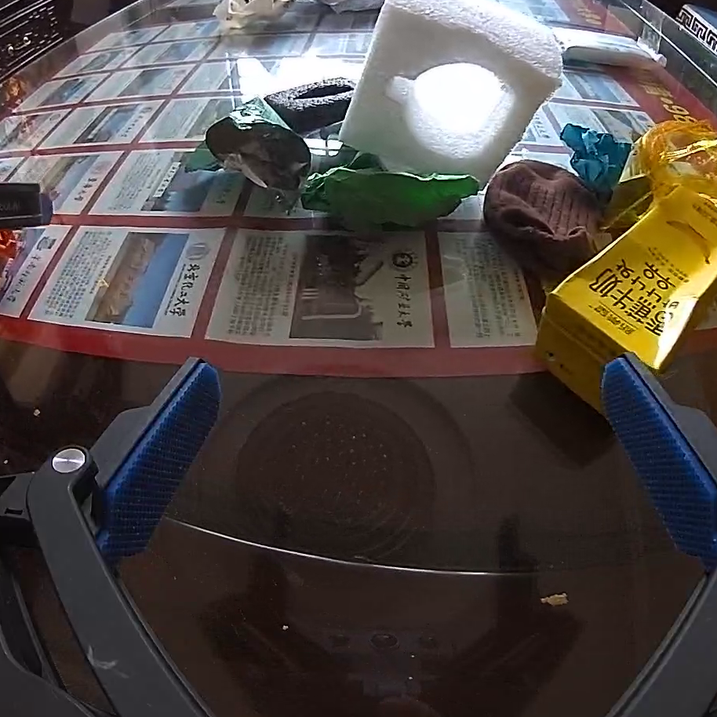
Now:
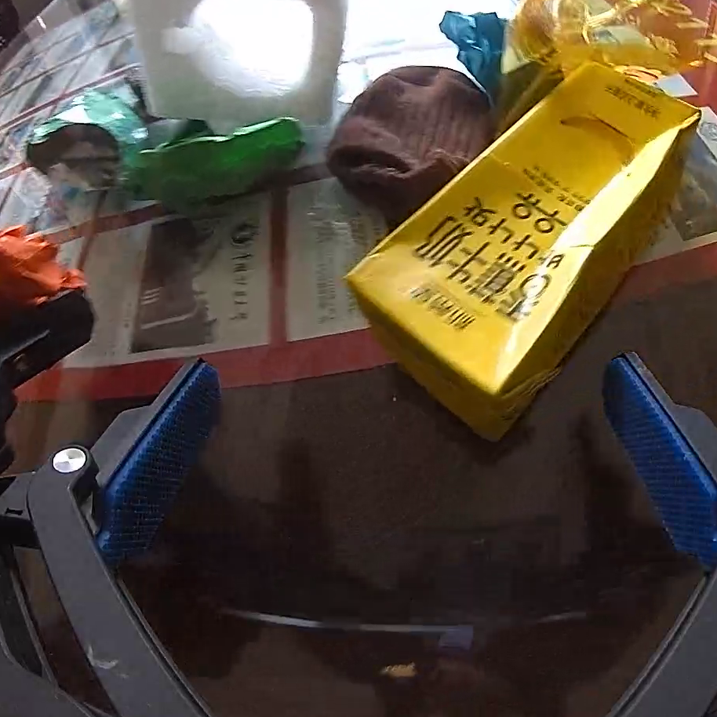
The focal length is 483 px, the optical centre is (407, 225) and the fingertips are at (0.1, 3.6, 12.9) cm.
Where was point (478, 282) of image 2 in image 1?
[631, 310]
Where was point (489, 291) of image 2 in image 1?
[638, 316]
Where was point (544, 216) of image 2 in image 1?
[662, 279]
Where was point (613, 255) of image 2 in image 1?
[695, 315]
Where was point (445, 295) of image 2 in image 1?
[614, 314]
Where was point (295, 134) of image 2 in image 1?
[472, 190]
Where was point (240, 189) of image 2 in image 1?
[413, 223]
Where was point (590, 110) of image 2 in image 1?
[684, 218]
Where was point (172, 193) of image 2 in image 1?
[358, 211]
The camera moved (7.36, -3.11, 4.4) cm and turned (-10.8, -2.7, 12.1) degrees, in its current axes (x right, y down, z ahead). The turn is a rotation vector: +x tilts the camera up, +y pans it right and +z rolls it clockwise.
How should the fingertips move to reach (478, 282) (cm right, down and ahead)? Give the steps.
Same point in image 1: (631, 310)
Lens distortion: too large to triangulate
Estimated depth ≈ 11.4 cm
Right of the camera = (x − centre x) × depth / focal length = (478 − 407) × 11.4 / 483 = 1.7 cm
Down from the camera = (y − centre y) × depth / focal length = (282 − 225) × 11.4 / 483 = 1.3 cm
Offset = (right, down, depth) − fingertips = (1.7, 1.3, 11.4) − (0.1, 3.6, 12.9) = (1.6, -2.3, -1.5) cm
Between the fingers? no
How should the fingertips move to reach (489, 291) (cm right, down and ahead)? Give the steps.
Same point in image 1: (638, 316)
Lens distortion: too large to triangulate
Estimated depth ≈ 11.2 cm
Right of the camera = (x − centre x) × depth / focal length = (489 − 407) × 11.2 / 483 = 1.9 cm
Down from the camera = (y − centre y) × depth / focal length = (291 − 225) × 11.2 / 483 = 1.5 cm
Offset = (right, down, depth) − fingertips = (1.9, 1.5, 11.2) − (0.1, 3.6, 12.9) = (1.8, -2.1, -1.7) cm
Between the fingers? no
